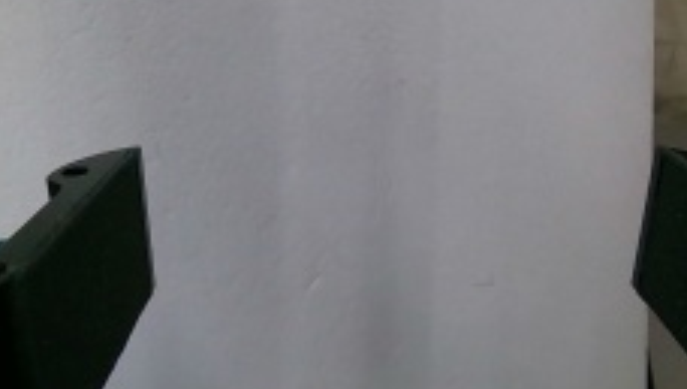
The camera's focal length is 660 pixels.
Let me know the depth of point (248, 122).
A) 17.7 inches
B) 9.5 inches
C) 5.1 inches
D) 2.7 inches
B) 9.5 inches
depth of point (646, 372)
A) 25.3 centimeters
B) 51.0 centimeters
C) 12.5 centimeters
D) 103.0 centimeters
A) 25.3 centimeters
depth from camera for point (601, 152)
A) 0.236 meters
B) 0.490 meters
A) 0.236 meters
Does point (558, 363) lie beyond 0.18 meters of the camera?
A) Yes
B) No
A) Yes
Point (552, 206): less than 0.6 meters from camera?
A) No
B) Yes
B) Yes
